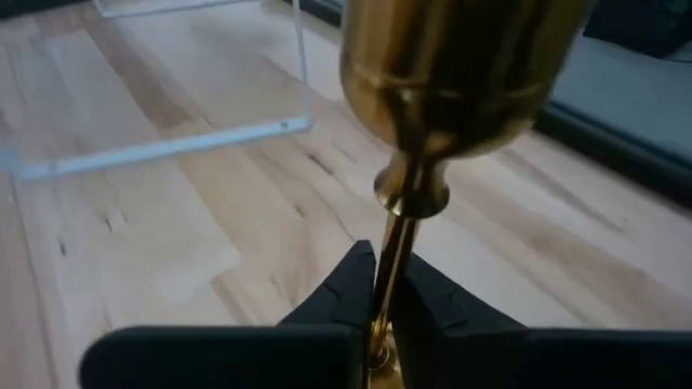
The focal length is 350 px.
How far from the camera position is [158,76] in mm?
344

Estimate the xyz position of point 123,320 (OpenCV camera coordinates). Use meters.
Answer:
(-0.116, 0.065, 0.181)

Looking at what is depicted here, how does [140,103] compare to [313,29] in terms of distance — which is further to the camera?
[313,29]

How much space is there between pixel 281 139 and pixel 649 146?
255 mm

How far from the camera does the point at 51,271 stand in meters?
0.200

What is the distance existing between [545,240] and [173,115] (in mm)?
298

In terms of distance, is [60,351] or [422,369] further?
[60,351]

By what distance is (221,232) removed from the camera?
0.704 ft

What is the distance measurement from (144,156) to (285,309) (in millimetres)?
172

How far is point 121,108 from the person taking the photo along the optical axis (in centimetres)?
30.9

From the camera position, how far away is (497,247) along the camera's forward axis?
20.3 centimetres

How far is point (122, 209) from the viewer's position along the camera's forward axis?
9.05 inches

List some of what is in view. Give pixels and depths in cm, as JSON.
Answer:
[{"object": "cup", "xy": [465, 65], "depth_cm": 5.0}]

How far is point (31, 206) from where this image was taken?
0.234 meters

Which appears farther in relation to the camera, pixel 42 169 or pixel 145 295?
pixel 42 169

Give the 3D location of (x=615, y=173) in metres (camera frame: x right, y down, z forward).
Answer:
(0.185, -0.016, 0.237)

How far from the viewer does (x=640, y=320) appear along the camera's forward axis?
17.3 cm

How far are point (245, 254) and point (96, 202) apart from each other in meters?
0.118
